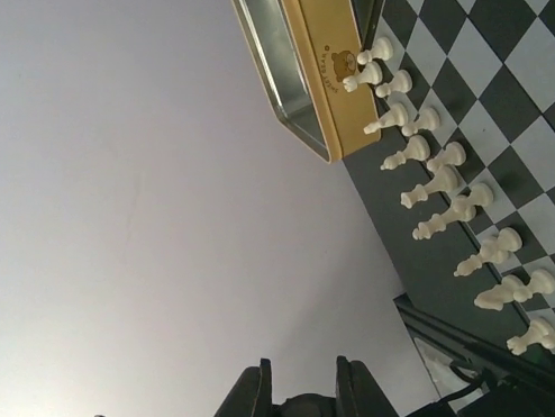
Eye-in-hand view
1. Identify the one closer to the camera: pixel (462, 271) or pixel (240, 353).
Pixel (462, 271) sits closer.
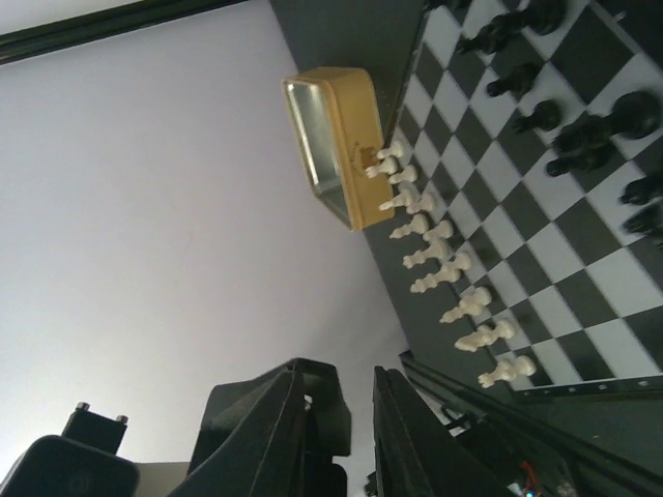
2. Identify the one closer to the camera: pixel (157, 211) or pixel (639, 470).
Pixel (639, 470) sits closer.
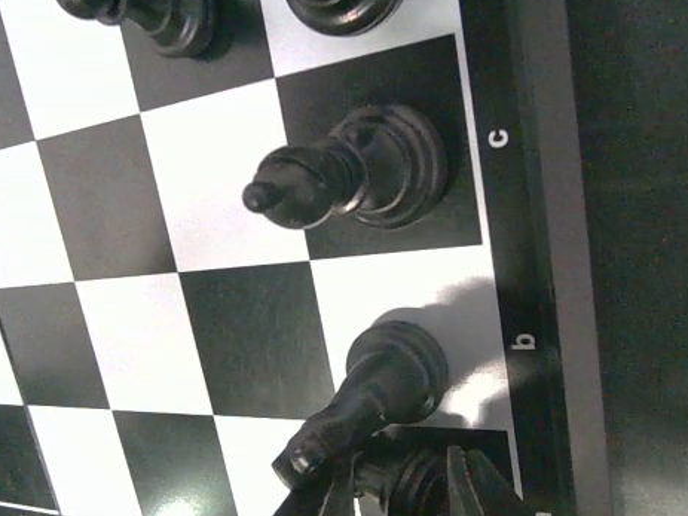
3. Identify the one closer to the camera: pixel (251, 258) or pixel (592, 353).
Pixel (592, 353) sits closer.
